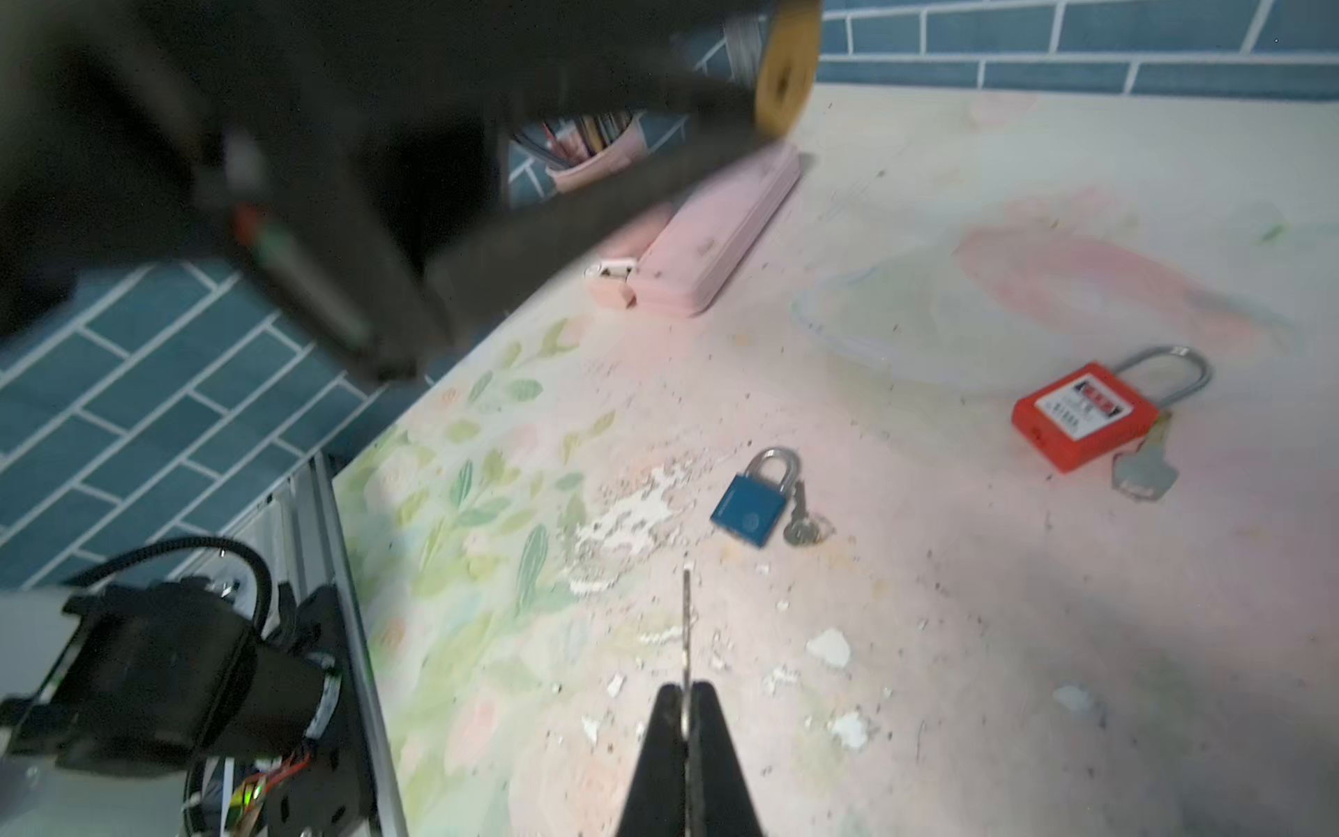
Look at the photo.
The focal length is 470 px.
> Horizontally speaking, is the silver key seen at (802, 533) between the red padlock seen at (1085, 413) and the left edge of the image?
yes
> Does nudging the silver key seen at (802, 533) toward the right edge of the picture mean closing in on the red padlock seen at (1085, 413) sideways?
yes
